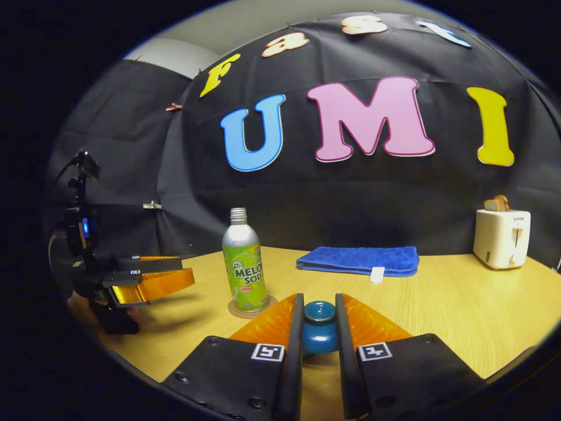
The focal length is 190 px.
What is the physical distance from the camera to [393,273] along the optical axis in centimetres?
36.5

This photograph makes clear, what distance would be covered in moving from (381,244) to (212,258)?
0.64 m

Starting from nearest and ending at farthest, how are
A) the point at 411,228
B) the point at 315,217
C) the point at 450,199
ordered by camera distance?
1. the point at 450,199
2. the point at 411,228
3. the point at 315,217

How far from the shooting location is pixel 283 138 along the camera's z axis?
2.133 feet

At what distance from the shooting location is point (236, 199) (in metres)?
0.85

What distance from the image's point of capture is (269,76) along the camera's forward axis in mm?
626

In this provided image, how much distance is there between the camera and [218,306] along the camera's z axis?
311 mm

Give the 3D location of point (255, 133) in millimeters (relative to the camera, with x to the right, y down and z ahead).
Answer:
(-119, -360, 719)

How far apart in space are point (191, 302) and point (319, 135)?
64.4 centimetres

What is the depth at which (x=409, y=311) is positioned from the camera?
0.681 feet

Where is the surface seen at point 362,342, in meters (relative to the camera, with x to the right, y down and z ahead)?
(0.035, 0.074, 0.062)

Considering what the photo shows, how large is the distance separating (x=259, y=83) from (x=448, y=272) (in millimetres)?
1044

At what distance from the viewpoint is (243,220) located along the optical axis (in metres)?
0.29

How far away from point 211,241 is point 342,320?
1.04 meters

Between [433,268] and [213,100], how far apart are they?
4.270ft

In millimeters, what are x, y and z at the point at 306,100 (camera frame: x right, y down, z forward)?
(70, -450, 560)

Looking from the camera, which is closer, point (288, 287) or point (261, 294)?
point (261, 294)

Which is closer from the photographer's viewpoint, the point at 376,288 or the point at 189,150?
the point at 376,288

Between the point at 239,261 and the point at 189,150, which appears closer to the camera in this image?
the point at 239,261

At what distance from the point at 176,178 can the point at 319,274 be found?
1.04 meters

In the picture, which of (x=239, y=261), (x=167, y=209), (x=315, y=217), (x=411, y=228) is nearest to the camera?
(x=239, y=261)

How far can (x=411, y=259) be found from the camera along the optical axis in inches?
15.34

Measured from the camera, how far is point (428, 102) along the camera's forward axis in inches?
12.87
